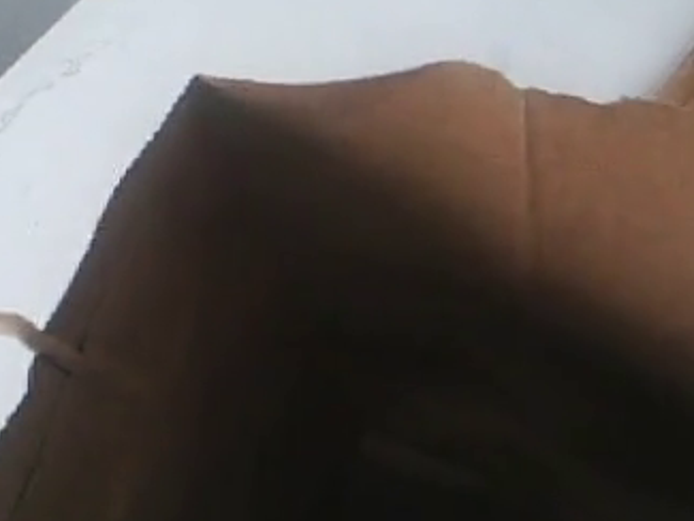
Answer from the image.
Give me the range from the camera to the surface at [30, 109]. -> The picture puts the surface at [30, 109] at a depth of 0.626m.
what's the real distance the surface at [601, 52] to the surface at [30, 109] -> The vector from the surface at [601, 52] to the surface at [30, 109] has a length of 0.333m.
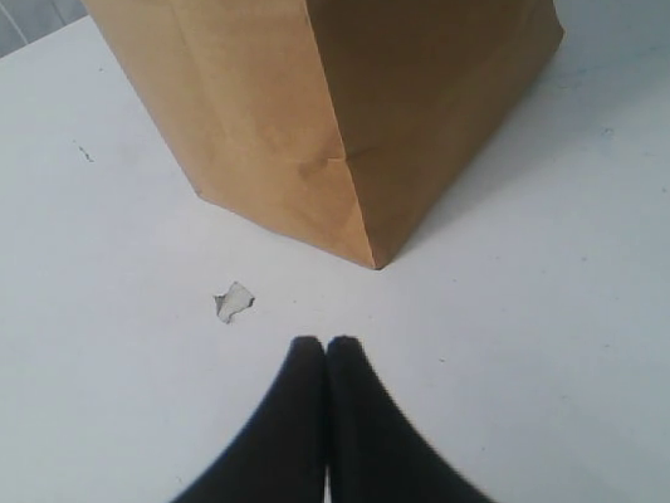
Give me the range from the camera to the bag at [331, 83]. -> The picture puts the bag at [331, 83] at a depth of 0.225m.
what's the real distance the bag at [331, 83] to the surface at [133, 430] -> The vector from the bag at [331, 83] to the surface at [133, 430] has a length of 0.179m.
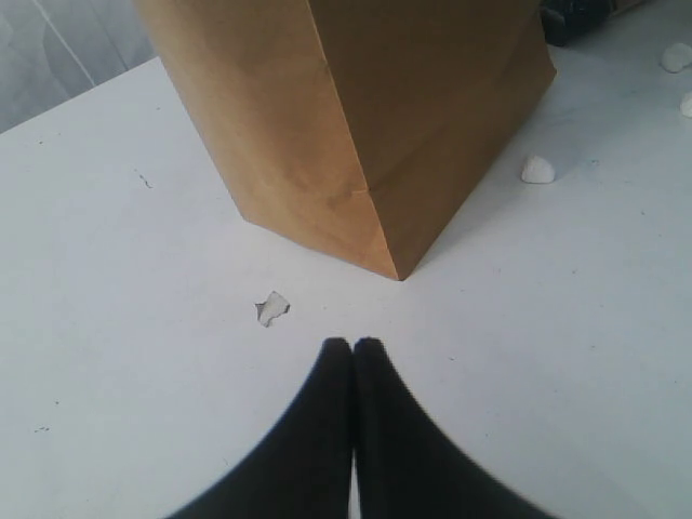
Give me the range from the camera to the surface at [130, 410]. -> The picture puts the surface at [130, 410] at a depth of 0.294m.
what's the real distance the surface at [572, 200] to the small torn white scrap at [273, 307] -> The vector from the surface at [572, 200] to the small torn white scrap at [273, 307] has a length of 0.195m.
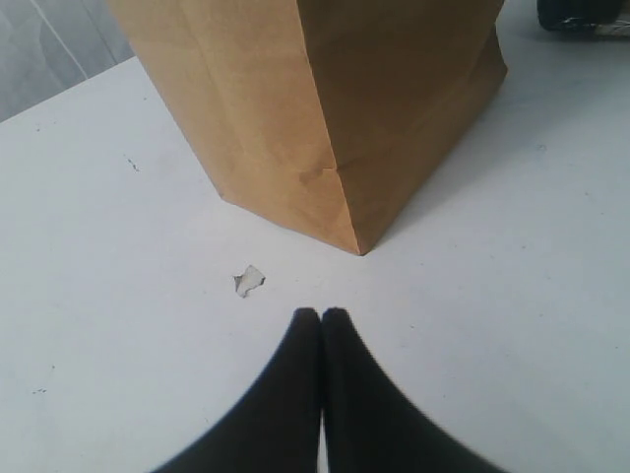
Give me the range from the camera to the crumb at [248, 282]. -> The picture puts the crumb at [248, 282] at a depth of 0.320m.
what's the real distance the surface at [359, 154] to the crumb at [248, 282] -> The vector from the surface at [359, 154] to the crumb at [248, 282] has a length of 0.118m.
